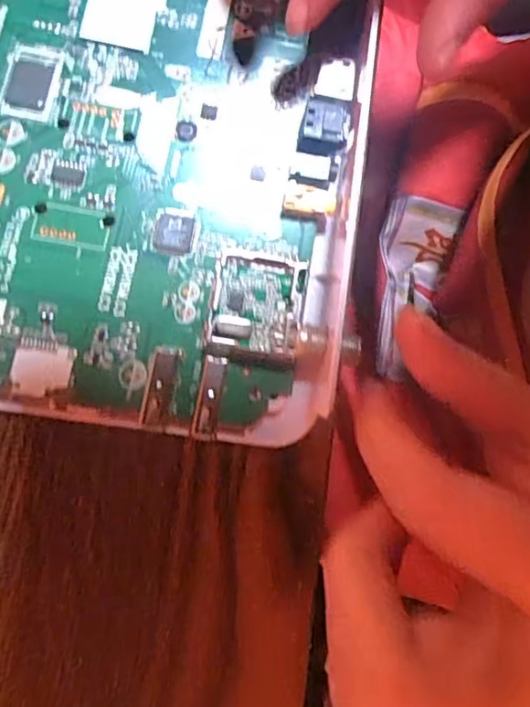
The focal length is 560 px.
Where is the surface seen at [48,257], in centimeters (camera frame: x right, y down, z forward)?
(-5.9, -2.8, 15.4)

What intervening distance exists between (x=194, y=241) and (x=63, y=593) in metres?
0.099

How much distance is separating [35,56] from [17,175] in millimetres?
37

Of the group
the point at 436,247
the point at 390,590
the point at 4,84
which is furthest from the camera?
the point at 436,247

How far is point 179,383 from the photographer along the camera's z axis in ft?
0.516

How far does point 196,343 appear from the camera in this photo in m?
0.158

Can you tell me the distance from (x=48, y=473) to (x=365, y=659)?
0.317 ft

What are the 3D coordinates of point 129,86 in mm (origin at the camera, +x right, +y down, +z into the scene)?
(-41, -80, 156)

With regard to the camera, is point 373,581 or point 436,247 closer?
point 373,581

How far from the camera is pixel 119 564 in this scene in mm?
167

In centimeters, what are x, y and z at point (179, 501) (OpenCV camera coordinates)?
(-2.4, 3.9, 17.0)

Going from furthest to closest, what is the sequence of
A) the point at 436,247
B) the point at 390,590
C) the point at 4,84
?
the point at 436,247 > the point at 4,84 > the point at 390,590

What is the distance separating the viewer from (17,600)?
16.4cm

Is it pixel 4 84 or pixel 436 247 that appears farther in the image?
pixel 436 247

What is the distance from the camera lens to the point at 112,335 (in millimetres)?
156

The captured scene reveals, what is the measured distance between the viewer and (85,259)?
0.155 meters

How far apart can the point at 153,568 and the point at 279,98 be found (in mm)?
139

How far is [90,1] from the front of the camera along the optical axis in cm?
15.4

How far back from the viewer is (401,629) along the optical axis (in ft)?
0.381

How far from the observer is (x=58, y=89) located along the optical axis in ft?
0.505

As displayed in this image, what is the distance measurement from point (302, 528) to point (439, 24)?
14.3cm

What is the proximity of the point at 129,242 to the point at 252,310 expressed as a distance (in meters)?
0.040

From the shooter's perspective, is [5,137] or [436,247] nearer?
[5,137]
